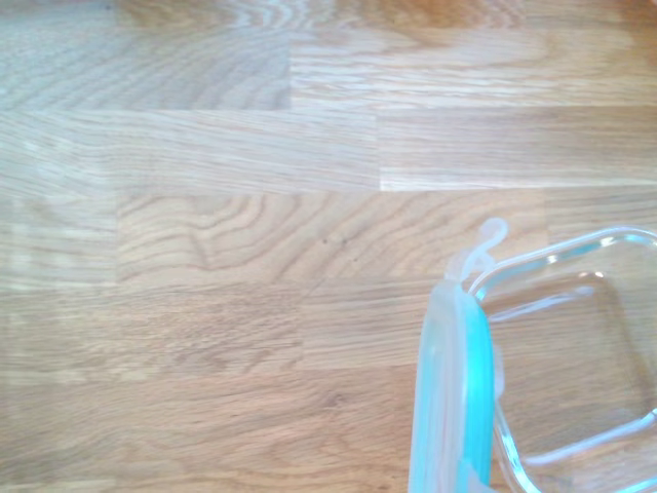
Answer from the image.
Input: Where along the depth axis is the spot at x=240, y=92, counting from the camera, in inches?
Output: 14.3 inches from the camera.
Input: Where along the depth axis is the spot at x=397, y=187, counting from the camera, in inches?
Output: 14.4 inches from the camera.
Input: Where along the depth axis is the spot at x=531, y=123, counting from the camera, in inches?
Output: 15.0 inches from the camera.
Input: Where along the depth axis is the spot at x=572, y=123, counting from the camera, in inches?
Output: 15.1 inches from the camera.
Input: Where along the depth axis is the spot at x=27, y=221, counting from the camera, in inches?
Output: 13.4 inches from the camera.
Input: Where along the depth axis is the spot at x=154, y=312, counting from the camera, in inches?
Output: 13.4 inches from the camera.
Input: How far back from the lens is the spot at x=461, y=28, in inches?
Output: I'd say 15.2 inches.
